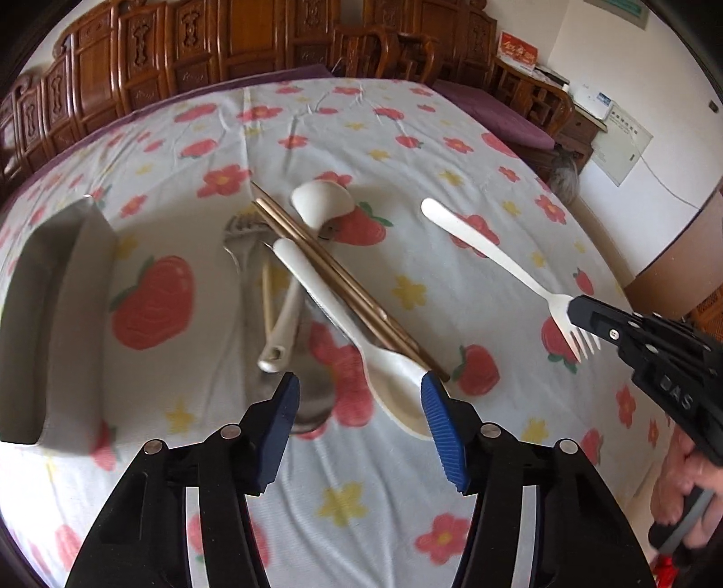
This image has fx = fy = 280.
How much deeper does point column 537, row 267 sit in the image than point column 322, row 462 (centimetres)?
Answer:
roughly 9.3 cm
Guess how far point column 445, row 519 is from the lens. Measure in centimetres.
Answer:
roughly 12.0 cm
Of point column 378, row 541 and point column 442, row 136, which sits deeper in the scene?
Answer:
point column 442, row 136
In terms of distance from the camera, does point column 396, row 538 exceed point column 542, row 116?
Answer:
no
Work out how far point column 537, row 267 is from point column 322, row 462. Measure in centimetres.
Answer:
roughly 24.2 cm
